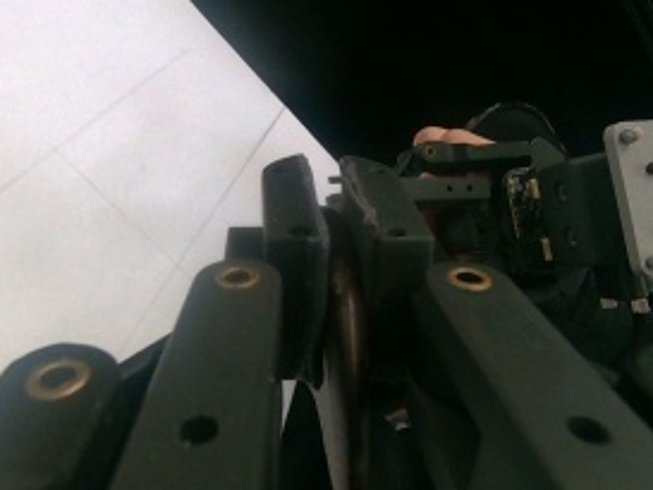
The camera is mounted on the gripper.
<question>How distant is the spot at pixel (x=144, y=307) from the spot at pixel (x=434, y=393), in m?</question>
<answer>approximately 0.222 metres</answer>
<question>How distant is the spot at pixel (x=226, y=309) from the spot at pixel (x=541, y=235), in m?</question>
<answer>approximately 0.199 metres</answer>
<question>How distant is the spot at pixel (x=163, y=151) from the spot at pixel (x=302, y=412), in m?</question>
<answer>approximately 0.191 metres</answer>
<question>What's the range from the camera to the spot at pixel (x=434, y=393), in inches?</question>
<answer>approximately 3.1 inches</answer>
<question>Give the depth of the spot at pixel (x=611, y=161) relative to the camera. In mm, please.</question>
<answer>approximately 201 millimetres</answer>
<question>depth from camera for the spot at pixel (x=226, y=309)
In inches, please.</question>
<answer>approximately 3.0 inches</answer>
